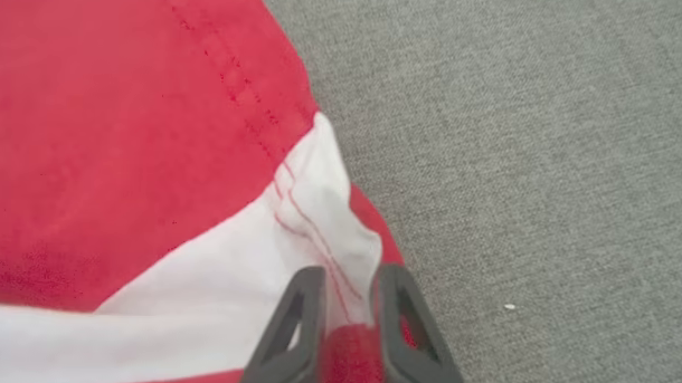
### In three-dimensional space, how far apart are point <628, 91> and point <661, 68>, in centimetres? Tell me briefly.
The 3D distance between point <628, 91> and point <661, 68> comes to 1.4 cm.

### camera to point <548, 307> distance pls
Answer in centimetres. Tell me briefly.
From the lens, point <548, 307> is about 13.5 cm away.

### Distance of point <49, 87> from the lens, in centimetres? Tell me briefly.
Point <49, 87> lies at roughly 15.3 cm from the camera.

